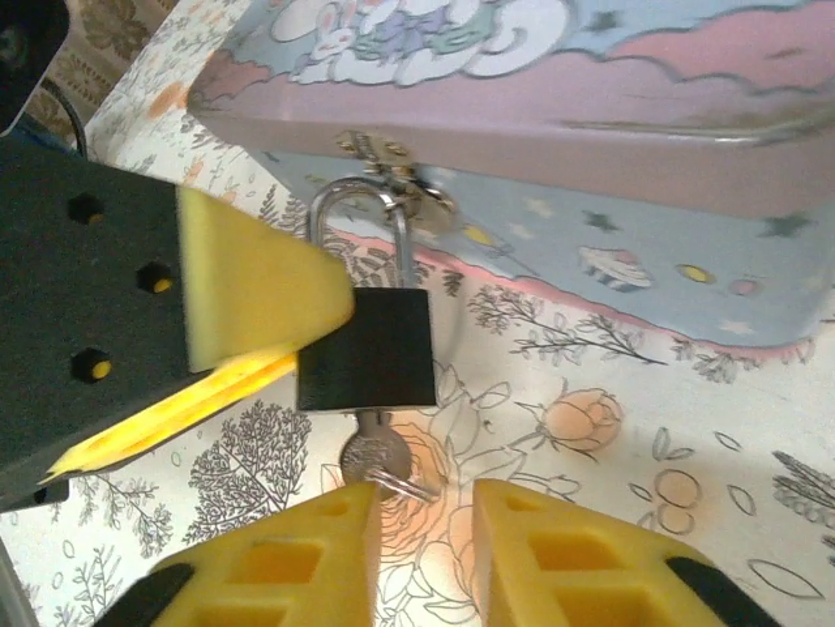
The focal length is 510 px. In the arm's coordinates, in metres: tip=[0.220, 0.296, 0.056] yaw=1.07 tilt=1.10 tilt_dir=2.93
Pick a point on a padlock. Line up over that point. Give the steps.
Padlock: at (372, 365)
Where the gripper would land: (513, 541)
Gap right in the image ≈ -0.011 m
Gap up in the image ≈ 0.031 m
Image right, in the arm's axes = (cos(yaw), sin(yaw)) = (cos(1.07), sin(1.07)) = (0.480, 0.877)
Image up, in the arm's axes = (-sin(yaw), cos(yaw)) = (-0.877, 0.480)
Move = gap right × image right + gap up × image up = -0.011 × (0.480, 0.877) + 0.031 × (-0.877, 0.480) = (-0.032, 0.005) m
New position = tip + move = (0.220, 0.296) + (-0.032, 0.005) = (0.188, 0.301) m
Length of the move = √((-0.032)² + 0.005²) = 0.032 m
Lined up before the move (within 0.02 m)? 0.032 ≥ 0.02, so no
